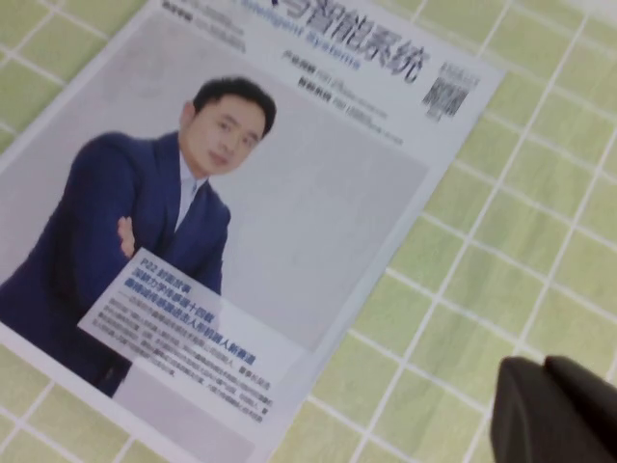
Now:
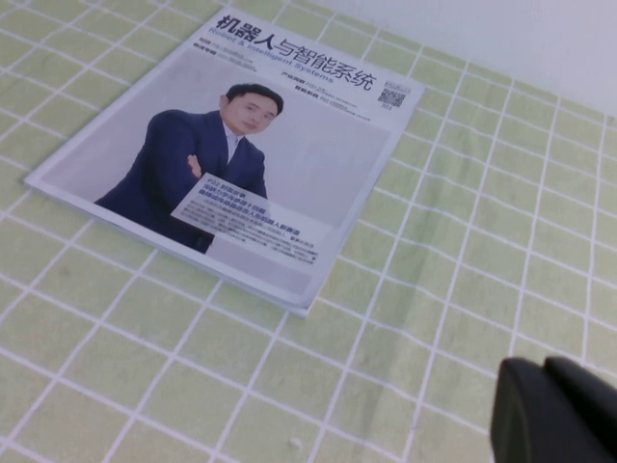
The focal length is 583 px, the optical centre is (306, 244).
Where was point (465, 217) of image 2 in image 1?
[515, 328]
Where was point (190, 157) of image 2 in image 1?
[122, 221]
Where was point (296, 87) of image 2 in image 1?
[300, 81]
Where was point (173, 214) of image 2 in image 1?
[81, 324]
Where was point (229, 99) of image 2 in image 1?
[197, 110]
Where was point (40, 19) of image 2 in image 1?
out of view
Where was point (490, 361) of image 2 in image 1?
out of view
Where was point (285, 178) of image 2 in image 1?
[254, 256]
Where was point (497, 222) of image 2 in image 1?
[567, 338]
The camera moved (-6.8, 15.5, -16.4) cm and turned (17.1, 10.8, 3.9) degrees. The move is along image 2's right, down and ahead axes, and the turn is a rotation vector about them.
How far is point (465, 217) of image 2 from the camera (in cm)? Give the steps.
Match in image 1: (515, 328)
Lens distortion: small
With the camera's turn undone = (515, 328) rotated by (-17.1, -10.8, -3.9) degrees = (421, 498)
Parallax in y = 498 - 217 = 281 px
Pixels from centre = 498 - 244 = 254 px
Depth = (focal length * move down - pixels from centre * move ahead) / parallax = (583 * 15.5 - 254 * (-16.4)) / 281 = (9036.5 - (-4165.6)) / 281 = 13202.1 / 281 = 47.0 cm
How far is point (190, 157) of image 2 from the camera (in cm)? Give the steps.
Match in image 1: (122, 221)
Lens distortion: small
With the camera's turn undone = (122, 221) rotated by (-17.1, -10.8, -3.9) degrees = (-14, 423)
Parallax in y = 423 - 157 = 266 px
Pixels from centre = 423 - 244 = 179 px
Depth = (focal length * move down - pixels from centre * move ahead) / parallax = (583 * 15.5 - 179 * (-16.4)) / 266 = (9036.5 - (-2935.6)) / 266 = 11972.1 / 266 = 45.0 cm
